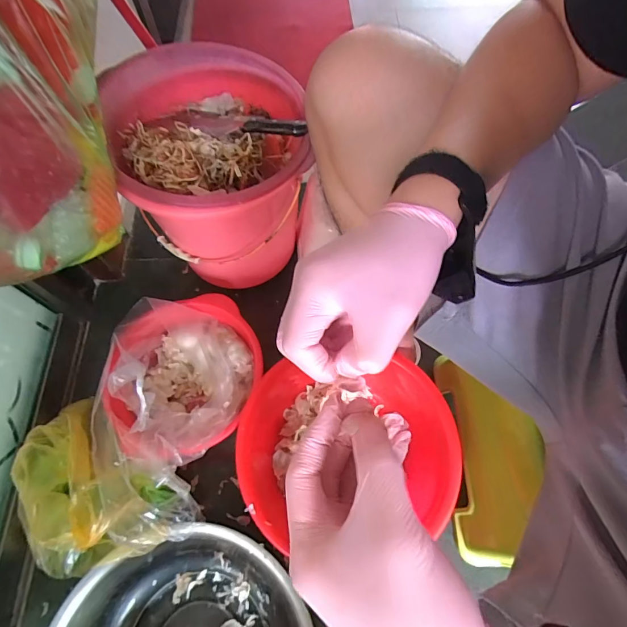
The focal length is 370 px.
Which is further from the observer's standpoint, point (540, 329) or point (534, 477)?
point (534, 477)

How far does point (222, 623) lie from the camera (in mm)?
591

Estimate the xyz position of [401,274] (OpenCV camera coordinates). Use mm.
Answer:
(50, -22, 212)

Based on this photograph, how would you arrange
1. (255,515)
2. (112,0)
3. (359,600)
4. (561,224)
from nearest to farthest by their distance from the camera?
1. (359,600)
2. (561,224)
3. (255,515)
4. (112,0)

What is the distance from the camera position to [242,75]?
672mm

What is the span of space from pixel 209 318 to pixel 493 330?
1.665 ft

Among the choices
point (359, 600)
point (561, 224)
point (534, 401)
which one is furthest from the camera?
point (534, 401)

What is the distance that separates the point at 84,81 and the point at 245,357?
44.5 cm

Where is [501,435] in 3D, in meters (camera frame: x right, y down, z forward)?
(0.349, 0.226, 0.696)

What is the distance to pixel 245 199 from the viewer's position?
0.529 meters

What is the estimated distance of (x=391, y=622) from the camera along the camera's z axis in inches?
5.92

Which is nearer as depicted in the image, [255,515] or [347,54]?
[347,54]

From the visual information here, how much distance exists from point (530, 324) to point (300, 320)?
279mm

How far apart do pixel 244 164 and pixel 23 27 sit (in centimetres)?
30.3

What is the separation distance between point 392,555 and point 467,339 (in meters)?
0.315

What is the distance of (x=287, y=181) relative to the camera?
0.563 meters

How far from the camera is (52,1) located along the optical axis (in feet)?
1.072

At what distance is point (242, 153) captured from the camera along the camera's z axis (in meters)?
0.569

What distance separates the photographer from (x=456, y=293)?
0.284 metres

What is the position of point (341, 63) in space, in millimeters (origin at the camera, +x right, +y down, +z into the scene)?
(27, -241, 361)

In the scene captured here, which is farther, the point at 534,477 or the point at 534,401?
the point at 534,477

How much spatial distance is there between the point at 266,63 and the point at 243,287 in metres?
0.421

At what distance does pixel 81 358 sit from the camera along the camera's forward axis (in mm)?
787
